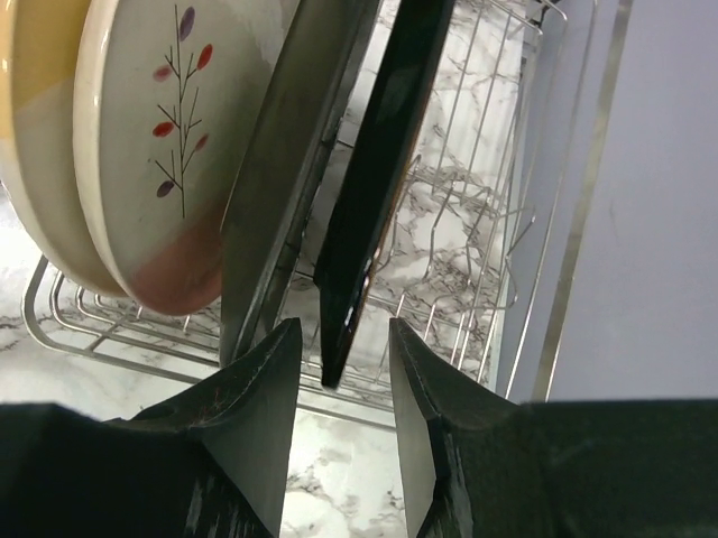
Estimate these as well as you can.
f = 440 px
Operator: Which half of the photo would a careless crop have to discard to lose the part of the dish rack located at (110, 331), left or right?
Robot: left
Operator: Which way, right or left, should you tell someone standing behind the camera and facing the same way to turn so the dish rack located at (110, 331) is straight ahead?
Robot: left
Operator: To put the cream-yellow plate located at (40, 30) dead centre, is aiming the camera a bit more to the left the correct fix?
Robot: yes
